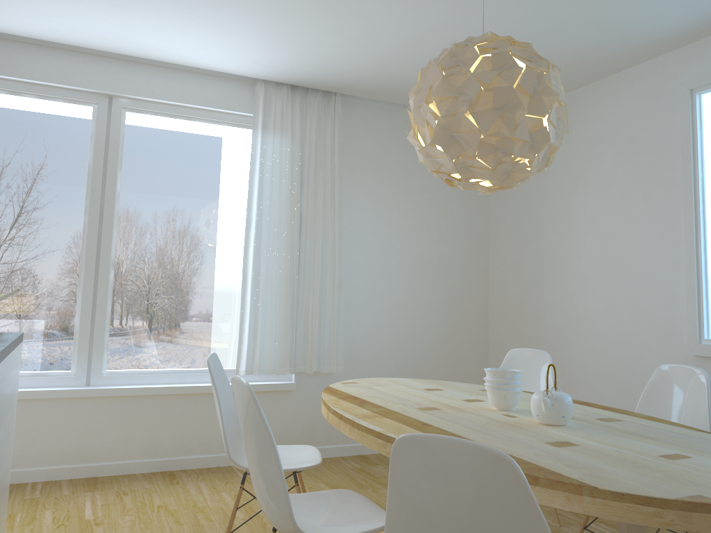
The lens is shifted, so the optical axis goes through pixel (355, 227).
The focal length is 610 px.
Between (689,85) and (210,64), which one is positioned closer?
(689,85)

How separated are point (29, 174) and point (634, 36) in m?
3.78

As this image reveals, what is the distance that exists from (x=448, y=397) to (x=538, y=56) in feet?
4.90

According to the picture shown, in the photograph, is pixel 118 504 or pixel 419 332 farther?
pixel 419 332

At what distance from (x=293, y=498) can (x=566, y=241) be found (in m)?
3.01

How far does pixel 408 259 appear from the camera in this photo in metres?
4.90

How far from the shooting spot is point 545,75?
7.31 feet

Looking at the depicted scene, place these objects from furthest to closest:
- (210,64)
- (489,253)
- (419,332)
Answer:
(489,253) > (419,332) > (210,64)

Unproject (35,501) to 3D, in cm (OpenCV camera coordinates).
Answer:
(-174, 149, 335)

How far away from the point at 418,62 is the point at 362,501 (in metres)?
2.82

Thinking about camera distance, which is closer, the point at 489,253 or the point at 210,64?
the point at 210,64

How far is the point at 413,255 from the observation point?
4.92 m

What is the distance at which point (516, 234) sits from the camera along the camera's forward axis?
16.2 feet

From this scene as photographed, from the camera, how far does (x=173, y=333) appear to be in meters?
4.20

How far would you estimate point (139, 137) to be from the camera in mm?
4220

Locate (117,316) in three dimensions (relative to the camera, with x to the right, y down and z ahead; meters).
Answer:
(-1.57, 0.58, 4.06)

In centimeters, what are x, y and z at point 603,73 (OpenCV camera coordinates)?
(166, -103, 413)

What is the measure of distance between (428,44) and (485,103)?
1.67m

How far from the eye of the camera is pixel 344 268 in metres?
4.66

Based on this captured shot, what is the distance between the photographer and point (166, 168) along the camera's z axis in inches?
168

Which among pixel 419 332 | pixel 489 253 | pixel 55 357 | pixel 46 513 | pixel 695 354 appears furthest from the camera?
pixel 489 253

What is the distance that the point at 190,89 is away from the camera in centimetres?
431

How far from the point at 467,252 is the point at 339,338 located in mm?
1374
